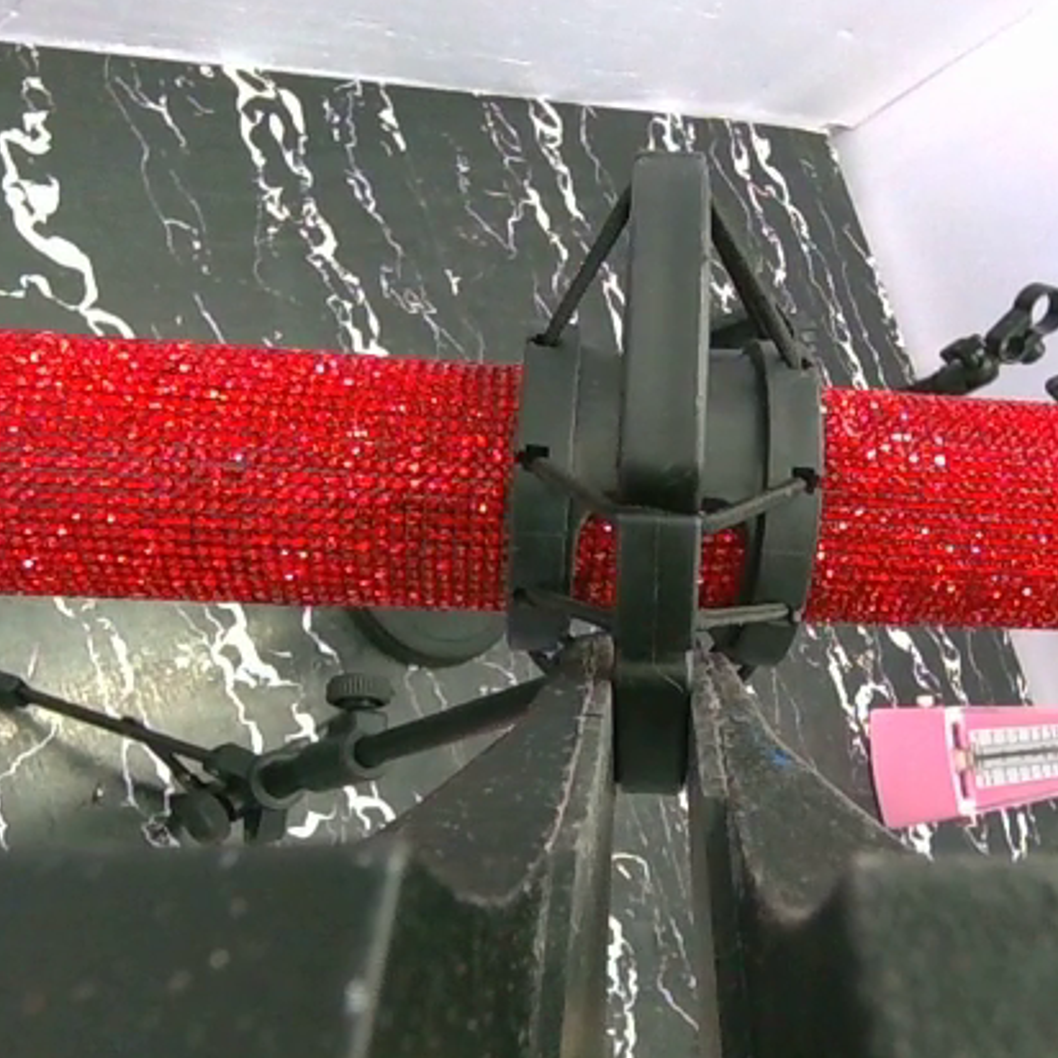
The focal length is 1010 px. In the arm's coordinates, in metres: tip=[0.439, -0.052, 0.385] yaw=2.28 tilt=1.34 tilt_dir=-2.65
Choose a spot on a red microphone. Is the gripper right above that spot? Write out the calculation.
Red microphone: pixel (34, 463)
Spot straight below the gripper: (48, 838)
Error right in the image ≈ -0.078 m
Error up in the image ≈ 0.021 m
Image right, in the arm's axes = (cos(yaw), sin(yaw)) = (cos(2.28), sin(2.28)) = (-0.651, 0.759)
Image up, in the arm's axes = (-sin(yaw), cos(yaw)) = (-0.759, -0.651)
Move = error right · image right + error up · image up = -0.078 · (-0.651, 0.759) + 0.021 · (-0.759, -0.651) = (0.035, -0.073) m
Goal = tip + move = (0.439, -0.052) + (0.035, -0.073) = (0.474, -0.125) m
Length of the move = √(0.035² + (-0.073)²) = 0.081 m
Lined up (within 0.02 m)? 0.081 ≥ 0.02, so no
